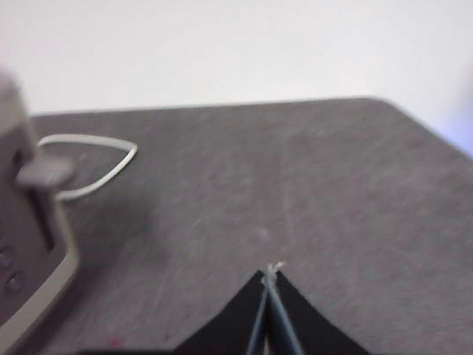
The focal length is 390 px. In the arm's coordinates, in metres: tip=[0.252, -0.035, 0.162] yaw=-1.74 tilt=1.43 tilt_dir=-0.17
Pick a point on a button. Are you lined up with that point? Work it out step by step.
Button: pixel (16, 283)
Where the gripper would land if it went straight down: below the image
Offset right in the image ≈ -0.166 m
Offset up in the image ≈ 0.094 m
Image right, in the arm's axes = (cos(yaw), sin(yaw)) = (cos(-1.74), sin(-1.74)) = (-0.168, -0.986)
Image up, in the arm's axes = (-sin(yaw), cos(yaw)) = (0.986, -0.168)
Move = offset right × image right + offset up × image up = -0.166 × (-0.168, -0.986) + 0.094 × (0.986, -0.168) = (0.121, 0.148) m
Goal = tip + move = (0.252, -0.035) + (0.121, 0.148) = (0.373, 0.113) m
Length of the move = √(0.121² + 0.148²) = 0.191 m
Lined up (within 0.02 m)? 0.191 ≥ 0.02, so no
